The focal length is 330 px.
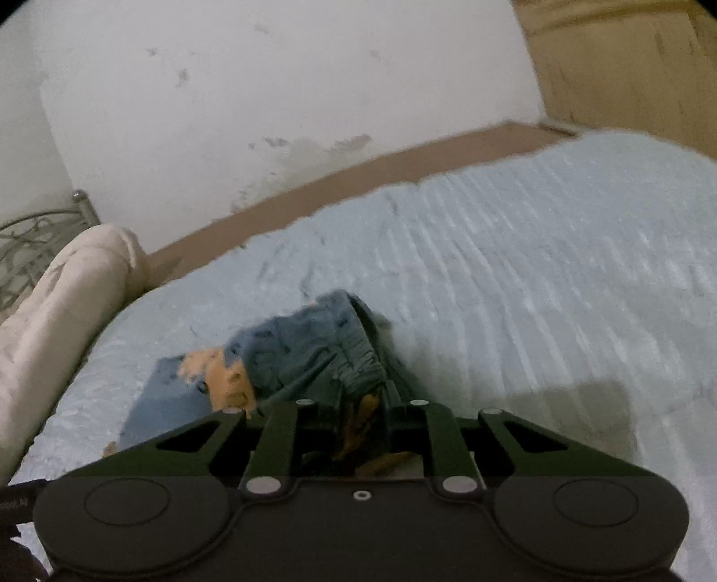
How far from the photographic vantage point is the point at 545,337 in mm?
178

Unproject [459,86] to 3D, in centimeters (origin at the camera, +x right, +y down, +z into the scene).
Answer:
(35.1, -81.5, 100.5)

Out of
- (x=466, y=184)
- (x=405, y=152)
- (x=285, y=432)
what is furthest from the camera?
(x=405, y=152)

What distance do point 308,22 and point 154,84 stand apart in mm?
723

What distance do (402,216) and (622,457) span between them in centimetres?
35.4

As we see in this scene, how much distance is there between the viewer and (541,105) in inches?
39.09

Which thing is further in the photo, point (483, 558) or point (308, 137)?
point (308, 137)

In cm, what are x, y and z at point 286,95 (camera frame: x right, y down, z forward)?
(-29.6, -80.9, 107.5)

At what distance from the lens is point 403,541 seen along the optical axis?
0.04 meters

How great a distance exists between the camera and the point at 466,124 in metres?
1.09

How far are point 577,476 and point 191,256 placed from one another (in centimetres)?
115.6

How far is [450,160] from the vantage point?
83.7cm

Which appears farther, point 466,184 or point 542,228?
point 466,184

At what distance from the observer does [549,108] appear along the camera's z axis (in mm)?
945

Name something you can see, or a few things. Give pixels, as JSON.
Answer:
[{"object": "pants", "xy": [313, 353]}]

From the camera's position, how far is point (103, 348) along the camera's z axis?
20.05 inches

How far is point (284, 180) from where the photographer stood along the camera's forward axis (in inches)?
50.32

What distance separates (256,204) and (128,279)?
2.081ft
